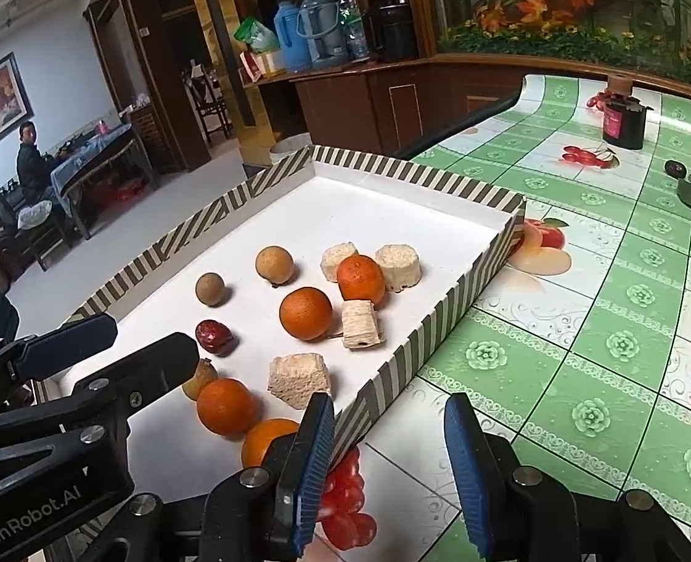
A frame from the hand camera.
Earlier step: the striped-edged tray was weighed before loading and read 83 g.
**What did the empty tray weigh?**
The empty tray weighed 83 g.

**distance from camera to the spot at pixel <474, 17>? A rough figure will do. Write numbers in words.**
one hundred nine centimetres

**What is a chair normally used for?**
It is used for sitting on.

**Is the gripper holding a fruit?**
No, it's empty.

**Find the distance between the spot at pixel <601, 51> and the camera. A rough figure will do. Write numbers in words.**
eighty-four centimetres

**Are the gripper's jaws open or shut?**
Open.

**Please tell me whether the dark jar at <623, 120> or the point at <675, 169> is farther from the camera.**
the dark jar

